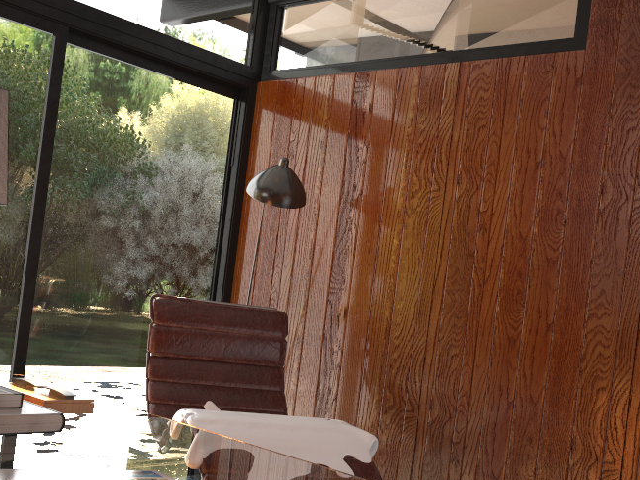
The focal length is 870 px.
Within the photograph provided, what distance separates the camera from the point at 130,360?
3.92 meters

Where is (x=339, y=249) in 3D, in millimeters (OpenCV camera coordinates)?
(86, 42, 3870)

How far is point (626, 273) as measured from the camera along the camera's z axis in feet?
9.94

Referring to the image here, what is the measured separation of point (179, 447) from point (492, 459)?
1845 millimetres

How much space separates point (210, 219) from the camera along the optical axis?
423 centimetres

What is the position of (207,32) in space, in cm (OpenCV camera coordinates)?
(-53, -97, 410)

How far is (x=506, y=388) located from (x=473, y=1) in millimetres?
1571

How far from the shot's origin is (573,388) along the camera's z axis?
3.10m

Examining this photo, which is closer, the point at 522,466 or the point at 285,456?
the point at 285,456

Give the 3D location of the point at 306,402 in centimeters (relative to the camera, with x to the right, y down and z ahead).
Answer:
(-6, 73, 389)

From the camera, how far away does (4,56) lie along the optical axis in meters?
3.33

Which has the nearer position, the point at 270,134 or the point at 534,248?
the point at 534,248

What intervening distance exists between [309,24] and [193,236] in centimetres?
116

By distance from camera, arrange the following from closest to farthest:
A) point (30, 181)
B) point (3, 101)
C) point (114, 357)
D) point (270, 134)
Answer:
point (3, 101) → point (30, 181) → point (114, 357) → point (270, 134)

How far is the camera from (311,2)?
4216 mm

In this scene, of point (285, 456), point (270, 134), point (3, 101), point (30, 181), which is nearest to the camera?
point (285, 456)

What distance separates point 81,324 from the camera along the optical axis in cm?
371

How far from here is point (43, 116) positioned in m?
3.47

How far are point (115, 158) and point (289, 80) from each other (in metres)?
0.94

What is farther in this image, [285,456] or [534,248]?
[534,248]

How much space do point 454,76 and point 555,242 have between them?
32.7 inches

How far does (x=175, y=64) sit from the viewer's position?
3965 millimetres

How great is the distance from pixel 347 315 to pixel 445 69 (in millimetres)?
1120
